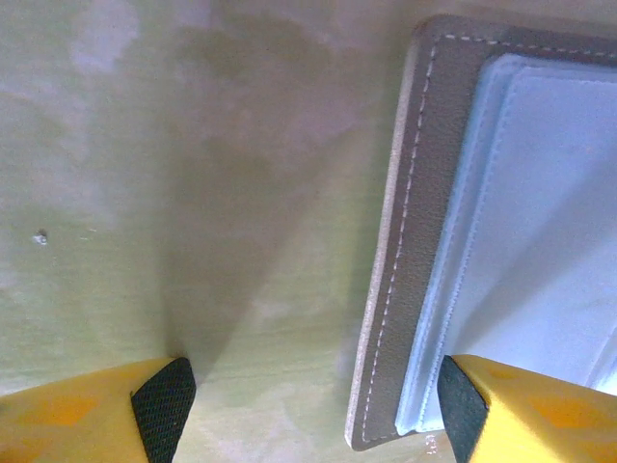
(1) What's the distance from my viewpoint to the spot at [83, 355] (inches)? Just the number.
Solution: 3.3
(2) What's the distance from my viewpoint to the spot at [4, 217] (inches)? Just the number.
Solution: 2.7
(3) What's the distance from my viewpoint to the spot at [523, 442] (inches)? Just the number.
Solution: 2.4
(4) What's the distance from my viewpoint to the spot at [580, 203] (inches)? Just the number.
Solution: 3.5
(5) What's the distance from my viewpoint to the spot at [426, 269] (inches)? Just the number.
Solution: 3.5
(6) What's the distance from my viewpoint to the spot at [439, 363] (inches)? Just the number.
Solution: 3.9
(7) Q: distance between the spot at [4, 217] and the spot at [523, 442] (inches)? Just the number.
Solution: 3.8
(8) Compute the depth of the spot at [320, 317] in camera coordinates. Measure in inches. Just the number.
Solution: 3.6
